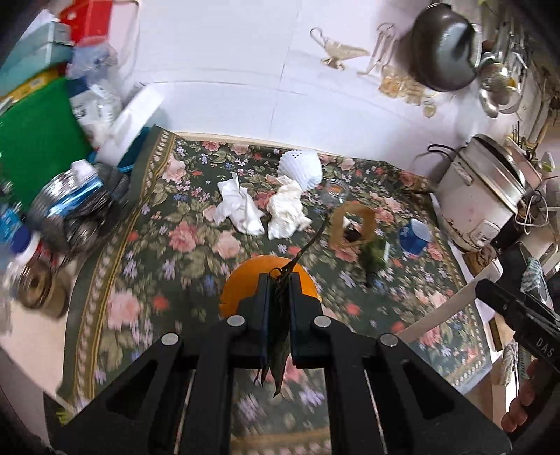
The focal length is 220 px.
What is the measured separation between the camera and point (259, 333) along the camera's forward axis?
2.98 inches

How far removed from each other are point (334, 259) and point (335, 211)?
80 millimetres

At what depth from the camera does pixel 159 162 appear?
319 mm

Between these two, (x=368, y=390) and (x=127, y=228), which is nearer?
(x=368, y=390)

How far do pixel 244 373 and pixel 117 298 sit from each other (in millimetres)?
182

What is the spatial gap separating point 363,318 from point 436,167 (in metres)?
0.536

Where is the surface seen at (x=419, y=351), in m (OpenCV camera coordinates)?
(0.215, 0.193, 0.238)

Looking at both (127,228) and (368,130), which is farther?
(368,130)

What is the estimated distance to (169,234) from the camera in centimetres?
29.2

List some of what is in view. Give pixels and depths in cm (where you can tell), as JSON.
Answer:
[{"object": "white foam fruit net", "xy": [301, 168]}, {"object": "glass jar", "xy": [334, 191]}, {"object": "green board", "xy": [32, 140]}, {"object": "floral cloth", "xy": [182, 259], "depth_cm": 27.1}, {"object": "orange peel", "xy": [245, 284]}]

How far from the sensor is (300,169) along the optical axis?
38.4 centimetres

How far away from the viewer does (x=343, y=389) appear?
0.152ft

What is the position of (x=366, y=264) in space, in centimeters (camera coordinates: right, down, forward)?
(13.9, 6.2, 32.3)

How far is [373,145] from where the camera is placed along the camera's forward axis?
47.2cm

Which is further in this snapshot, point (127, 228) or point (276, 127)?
point (276, 127)

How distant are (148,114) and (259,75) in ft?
0.728

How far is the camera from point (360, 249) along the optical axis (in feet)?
1.150

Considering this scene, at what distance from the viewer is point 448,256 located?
1.311 feet
